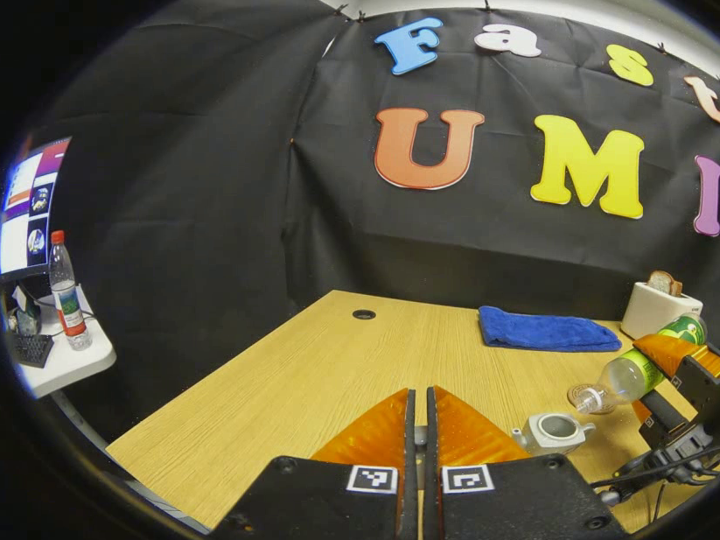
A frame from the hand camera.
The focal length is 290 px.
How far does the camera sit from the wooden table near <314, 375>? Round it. Around 14 in.
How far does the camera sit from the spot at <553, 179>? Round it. Around 22 in.
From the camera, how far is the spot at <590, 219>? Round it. Around 20 in.
